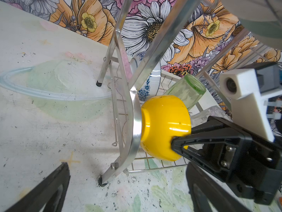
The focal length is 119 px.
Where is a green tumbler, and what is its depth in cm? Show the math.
Location: (187, 92)
Endpoints: (176, 82), (196, 102)
Apparent size = √((196 - 176)² + (102 - 82)²) = 28 px
Real size ≈ 6.8 cm
Depth = focal length · real size / apparent size = 119 · 6.8 / 28 = 28.9 cm
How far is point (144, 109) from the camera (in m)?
0.193
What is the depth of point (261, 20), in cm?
13.4
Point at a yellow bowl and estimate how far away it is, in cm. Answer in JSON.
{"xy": [163, 124], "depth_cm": 17.3}
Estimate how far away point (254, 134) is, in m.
0.147
